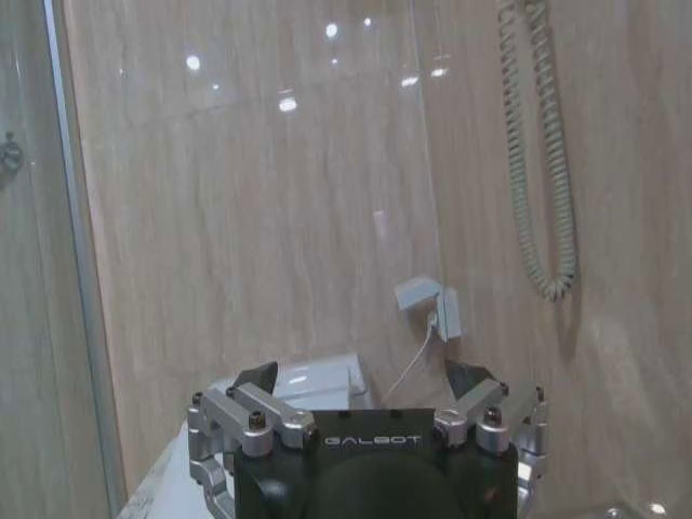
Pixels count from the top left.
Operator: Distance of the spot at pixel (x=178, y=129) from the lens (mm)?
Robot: About 1092 millimetres.
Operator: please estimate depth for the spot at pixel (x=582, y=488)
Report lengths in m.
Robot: About 0.389 metres.
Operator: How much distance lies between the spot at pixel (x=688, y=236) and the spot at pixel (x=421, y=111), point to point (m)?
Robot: About 0.889 metres.
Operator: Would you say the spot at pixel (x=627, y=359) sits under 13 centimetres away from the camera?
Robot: No.
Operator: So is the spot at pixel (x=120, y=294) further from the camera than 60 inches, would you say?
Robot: No.
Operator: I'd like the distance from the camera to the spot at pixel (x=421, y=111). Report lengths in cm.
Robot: About 106.1 centimetres.
